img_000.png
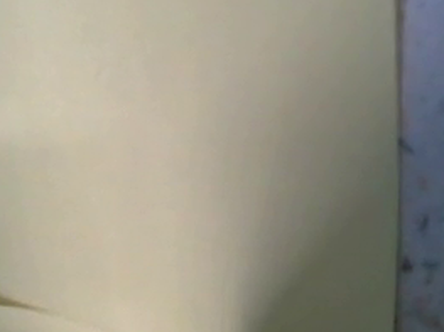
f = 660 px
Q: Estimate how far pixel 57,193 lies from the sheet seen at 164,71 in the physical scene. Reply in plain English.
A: approx 37mm
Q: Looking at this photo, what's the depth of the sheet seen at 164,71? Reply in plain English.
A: I'd say 95mm.
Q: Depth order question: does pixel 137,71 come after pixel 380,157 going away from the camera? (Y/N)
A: Y
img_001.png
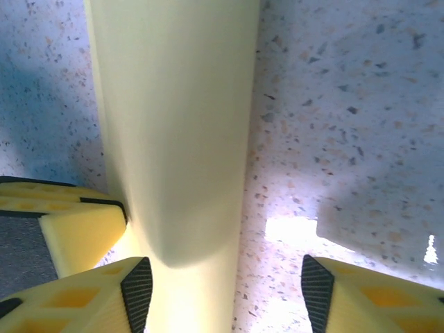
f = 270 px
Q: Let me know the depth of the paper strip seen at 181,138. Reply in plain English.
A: Close to 89mm.
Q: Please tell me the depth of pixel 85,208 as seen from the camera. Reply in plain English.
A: Roughly 123mm.
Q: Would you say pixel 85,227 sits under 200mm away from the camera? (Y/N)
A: Y
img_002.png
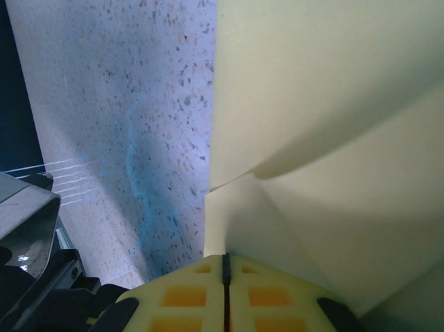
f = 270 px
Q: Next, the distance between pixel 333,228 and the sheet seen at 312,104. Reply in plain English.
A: Roughly 29mm.
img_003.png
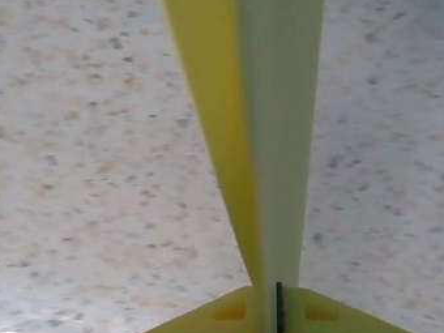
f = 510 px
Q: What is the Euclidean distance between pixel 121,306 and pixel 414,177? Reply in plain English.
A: About 131mm apart.
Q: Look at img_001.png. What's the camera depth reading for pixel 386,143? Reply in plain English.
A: 83mm from the camera.
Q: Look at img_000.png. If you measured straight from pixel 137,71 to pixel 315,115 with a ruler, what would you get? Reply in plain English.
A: Roughly 31mm in a straight line.
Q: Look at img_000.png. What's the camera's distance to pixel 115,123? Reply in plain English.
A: The camera is 105mm from pixel 115,123.
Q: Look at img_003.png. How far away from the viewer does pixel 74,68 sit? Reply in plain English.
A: Maybe 201mm.
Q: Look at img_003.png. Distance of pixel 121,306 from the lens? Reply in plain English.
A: 215mm.
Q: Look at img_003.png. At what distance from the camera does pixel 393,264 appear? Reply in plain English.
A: Depth: 213mm.
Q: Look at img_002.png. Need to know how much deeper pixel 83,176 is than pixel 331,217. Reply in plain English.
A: Close to 209mm.
